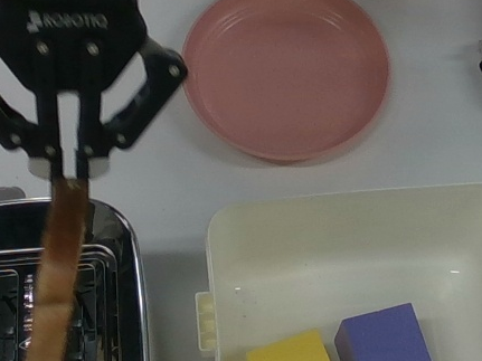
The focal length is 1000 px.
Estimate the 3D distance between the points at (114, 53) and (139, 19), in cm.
2.2
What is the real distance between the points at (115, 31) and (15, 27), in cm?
5.1
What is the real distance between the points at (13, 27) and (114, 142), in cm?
8.1
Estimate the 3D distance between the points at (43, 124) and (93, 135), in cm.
2.7
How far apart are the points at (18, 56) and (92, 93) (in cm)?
4.2
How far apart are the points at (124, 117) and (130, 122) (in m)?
0.004
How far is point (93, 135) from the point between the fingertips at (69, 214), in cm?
5.4
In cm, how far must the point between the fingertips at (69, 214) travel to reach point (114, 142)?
5.4
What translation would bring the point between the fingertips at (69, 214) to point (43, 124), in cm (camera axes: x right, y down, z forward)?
-0.8, -4.9, -3.4
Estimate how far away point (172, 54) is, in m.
0.54
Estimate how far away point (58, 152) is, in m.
0.54
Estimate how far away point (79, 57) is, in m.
0.53
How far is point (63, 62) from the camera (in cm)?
52.4
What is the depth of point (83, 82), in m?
0.53
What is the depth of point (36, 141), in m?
0.54
